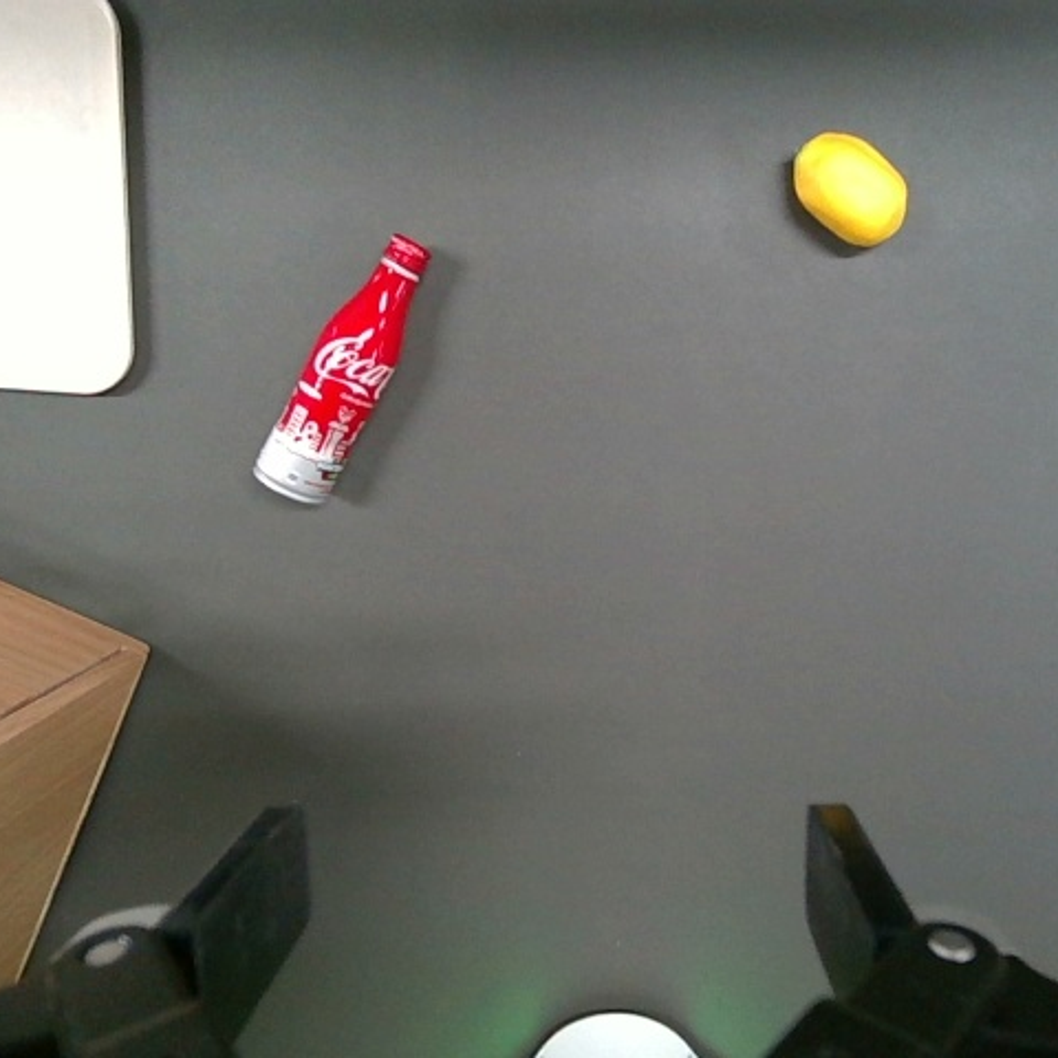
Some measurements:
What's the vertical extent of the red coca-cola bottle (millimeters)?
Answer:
roughly 48 millimeters
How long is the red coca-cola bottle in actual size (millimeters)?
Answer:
roughly 189 millimeters
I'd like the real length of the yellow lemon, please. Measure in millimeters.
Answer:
roughly 79 millimeters
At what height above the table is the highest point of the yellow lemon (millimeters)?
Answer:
roughly 45 millimeters
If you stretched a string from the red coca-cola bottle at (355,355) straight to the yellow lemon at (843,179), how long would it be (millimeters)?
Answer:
roughly 331 millimeters
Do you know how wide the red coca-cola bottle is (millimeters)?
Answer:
roughly 50 millimeters
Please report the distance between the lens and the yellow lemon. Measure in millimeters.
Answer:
roughly 536 millimeters
